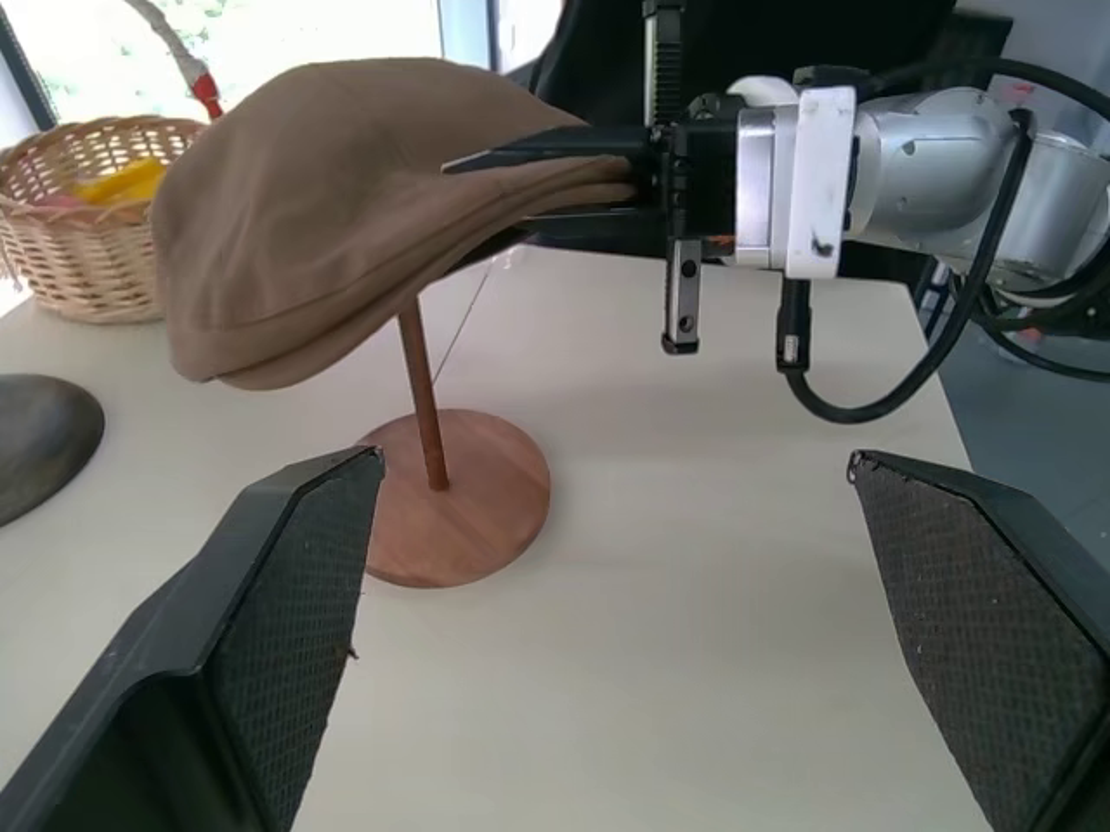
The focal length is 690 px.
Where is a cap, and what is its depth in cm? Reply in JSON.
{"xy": [330, 208], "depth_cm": 25.1}
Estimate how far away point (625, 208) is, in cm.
24.7
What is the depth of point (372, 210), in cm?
25.1
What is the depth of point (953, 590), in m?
0.079
